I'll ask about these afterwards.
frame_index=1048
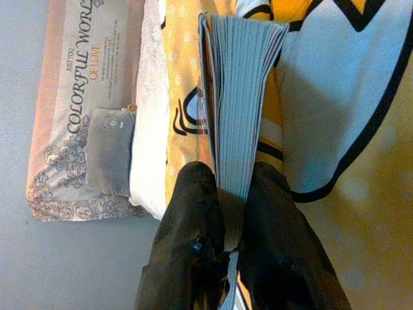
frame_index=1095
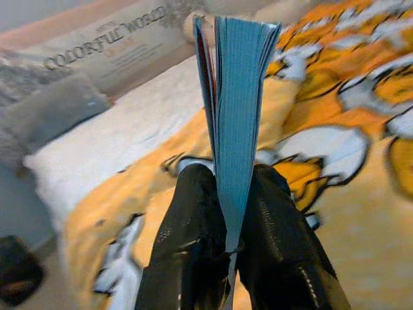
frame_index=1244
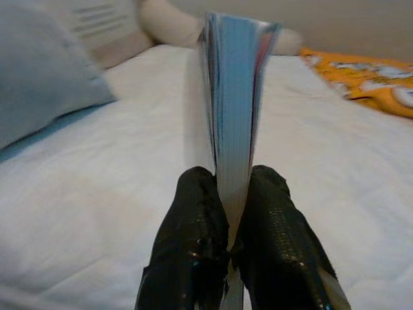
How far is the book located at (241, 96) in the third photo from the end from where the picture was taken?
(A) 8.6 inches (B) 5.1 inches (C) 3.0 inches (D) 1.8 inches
C
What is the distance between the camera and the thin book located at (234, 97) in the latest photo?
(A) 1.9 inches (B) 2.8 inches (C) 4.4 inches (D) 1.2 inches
B
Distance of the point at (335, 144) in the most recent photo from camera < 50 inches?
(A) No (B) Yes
B
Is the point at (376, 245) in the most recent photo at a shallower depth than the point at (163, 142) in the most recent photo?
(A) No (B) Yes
B
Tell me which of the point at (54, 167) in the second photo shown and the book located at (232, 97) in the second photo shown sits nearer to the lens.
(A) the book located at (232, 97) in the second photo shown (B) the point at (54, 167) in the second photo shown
A
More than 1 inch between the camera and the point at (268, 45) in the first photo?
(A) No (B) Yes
B
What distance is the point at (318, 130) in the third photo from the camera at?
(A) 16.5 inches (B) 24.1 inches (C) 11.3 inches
B
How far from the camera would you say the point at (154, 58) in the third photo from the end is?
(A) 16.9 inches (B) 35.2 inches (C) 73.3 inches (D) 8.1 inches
B
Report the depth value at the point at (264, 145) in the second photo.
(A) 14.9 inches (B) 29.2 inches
A
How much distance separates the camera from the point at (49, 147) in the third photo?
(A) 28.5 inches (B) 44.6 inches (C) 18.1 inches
C
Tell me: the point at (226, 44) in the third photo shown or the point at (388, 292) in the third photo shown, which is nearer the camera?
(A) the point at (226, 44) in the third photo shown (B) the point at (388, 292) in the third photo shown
A
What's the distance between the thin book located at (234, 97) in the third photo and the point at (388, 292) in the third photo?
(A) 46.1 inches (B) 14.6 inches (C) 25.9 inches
B
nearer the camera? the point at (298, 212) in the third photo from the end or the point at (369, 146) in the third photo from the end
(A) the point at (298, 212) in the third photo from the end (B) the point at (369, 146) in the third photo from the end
A
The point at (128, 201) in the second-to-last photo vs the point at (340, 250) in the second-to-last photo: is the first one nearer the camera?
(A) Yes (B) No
B
